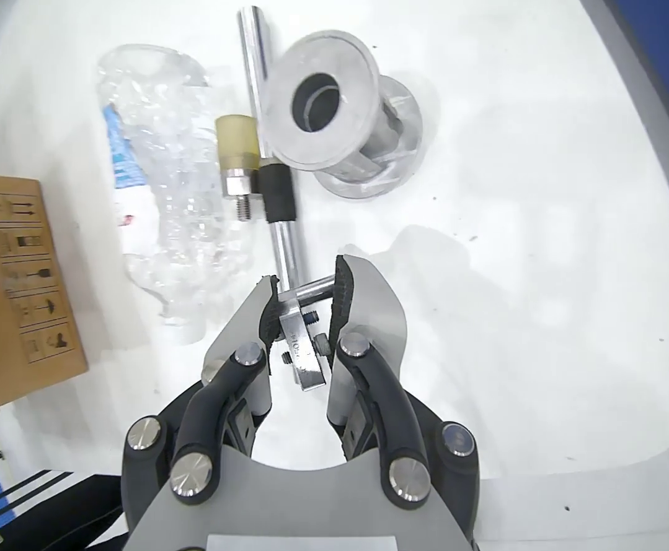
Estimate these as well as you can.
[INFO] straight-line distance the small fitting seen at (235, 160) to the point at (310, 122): 84 mm.
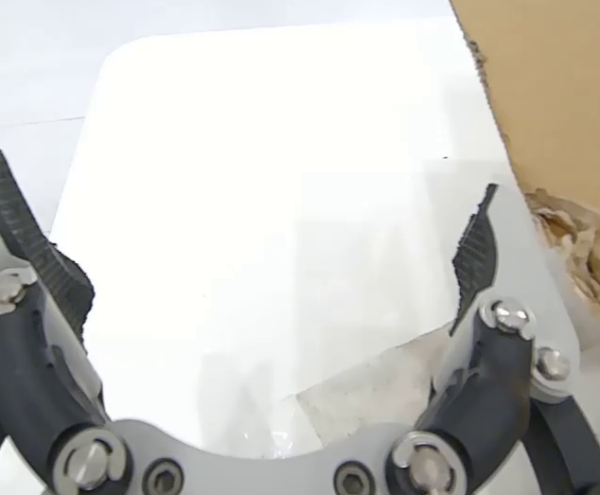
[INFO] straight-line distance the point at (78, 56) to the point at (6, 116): 347 mm.
